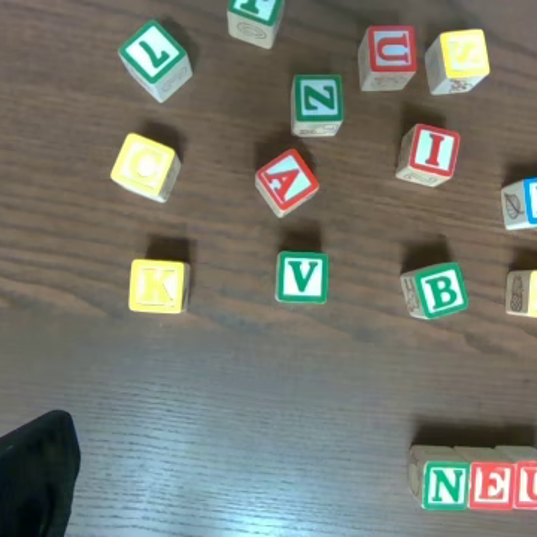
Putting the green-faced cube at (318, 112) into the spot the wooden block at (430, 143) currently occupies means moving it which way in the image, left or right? right
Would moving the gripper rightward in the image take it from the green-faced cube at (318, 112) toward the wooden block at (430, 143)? yes
